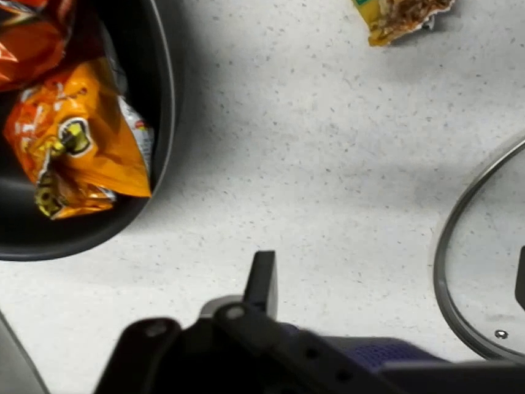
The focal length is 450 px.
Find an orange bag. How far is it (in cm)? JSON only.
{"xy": [78, 136], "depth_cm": 24.4}
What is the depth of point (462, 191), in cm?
31.1
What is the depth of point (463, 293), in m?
0.362
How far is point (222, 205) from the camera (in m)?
0.342
